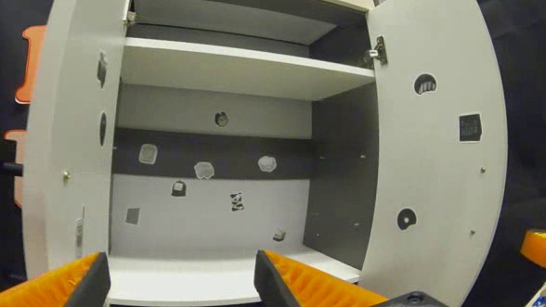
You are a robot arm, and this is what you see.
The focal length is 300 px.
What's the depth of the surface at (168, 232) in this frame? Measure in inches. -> 10.2 inches.
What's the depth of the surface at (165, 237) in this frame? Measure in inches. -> 10.1 inches.
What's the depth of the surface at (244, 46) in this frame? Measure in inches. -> 11.2 inches.
